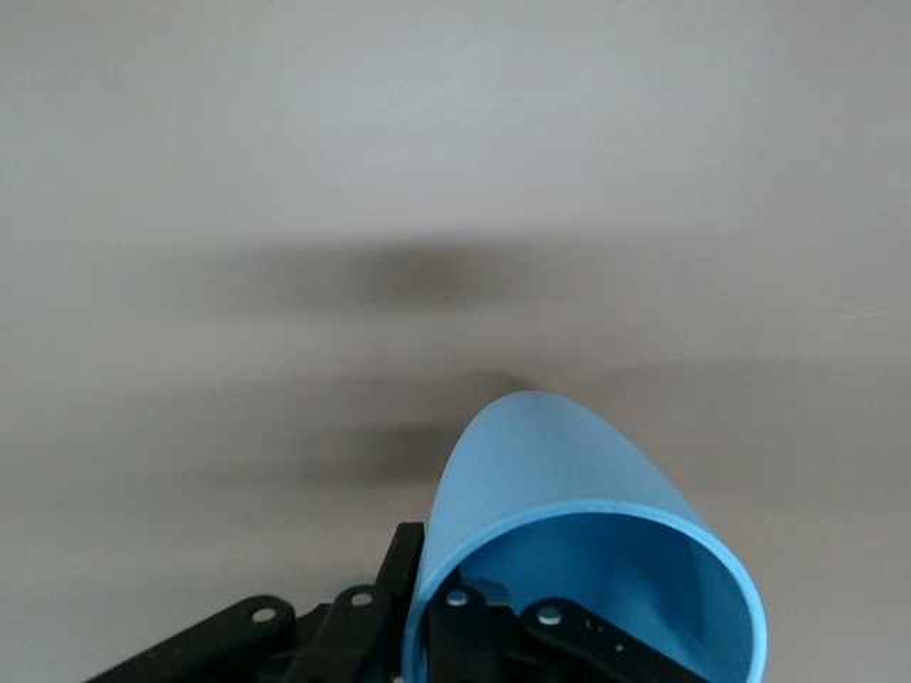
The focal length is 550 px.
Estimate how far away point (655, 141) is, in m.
0.22
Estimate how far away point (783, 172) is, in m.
0.22
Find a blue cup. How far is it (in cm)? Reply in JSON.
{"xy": [551, 508], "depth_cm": 11.3}
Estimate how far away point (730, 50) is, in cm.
20.8
